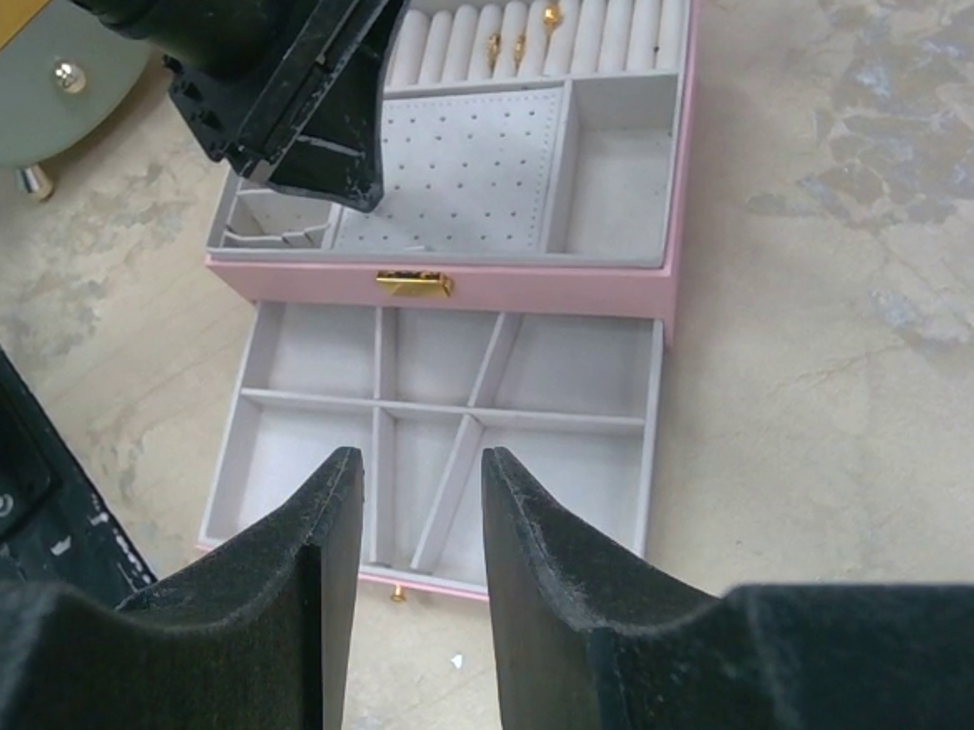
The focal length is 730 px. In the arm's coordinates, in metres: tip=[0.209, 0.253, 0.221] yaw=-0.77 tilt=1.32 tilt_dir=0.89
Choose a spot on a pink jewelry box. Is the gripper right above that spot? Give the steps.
Pink jewelry box: pixel (465, 325)
Spot straight below the gripper: (569, 594)
Gap right in the image ≈ -0.043 m
Gap up in the image ≈ 0.138 m
Image right, in the arm's axes = (cos(yaw), sin(yaw)) = (cos(-0.77), sin(-0.77)) = (0.718, -0.696)
Image up, in the arm's axes = (-sin(yaw), cos(yaw)) = (0.696, 0.718)
Move = gap right × image right + gap up × image up = -0.043 × (0.718, -0.696) + 0.138 × (0.696, 0.718) = (0.065, 0.129) m
Goal = tip + move = (0.209, 0.253) + (0.065, 0.129) = (0.274, 0.382) m
Distance to move = √(0.065² + 0.129²) = 0.144 m
Lined up (within 0.02 m)? 0.144 ≥ 0.02, so no
